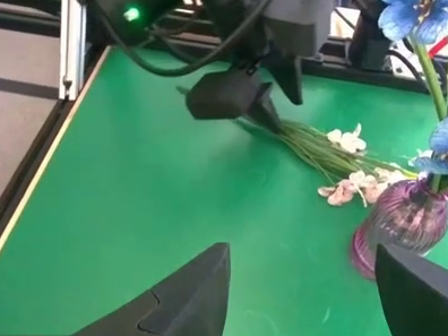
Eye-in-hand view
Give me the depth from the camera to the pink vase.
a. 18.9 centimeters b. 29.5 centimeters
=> b.
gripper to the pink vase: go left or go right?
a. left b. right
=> b.
